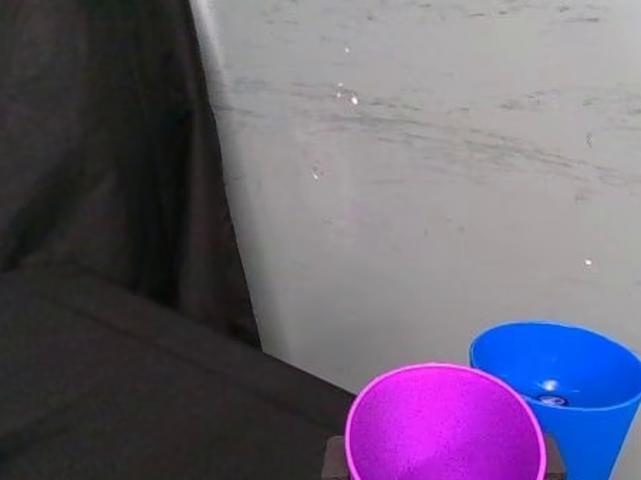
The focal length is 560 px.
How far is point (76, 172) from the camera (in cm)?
72.0
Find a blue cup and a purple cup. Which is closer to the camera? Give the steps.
Blue cup: at (582, 382), depth ≈ 22.1 cm
Purple cup: at (444, 442), depth ≈ 16.4 cm
Comparison: 16.4 < 22.1
Closer to the camera: purple cup
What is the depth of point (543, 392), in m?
0.226
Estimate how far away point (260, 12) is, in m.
0.743
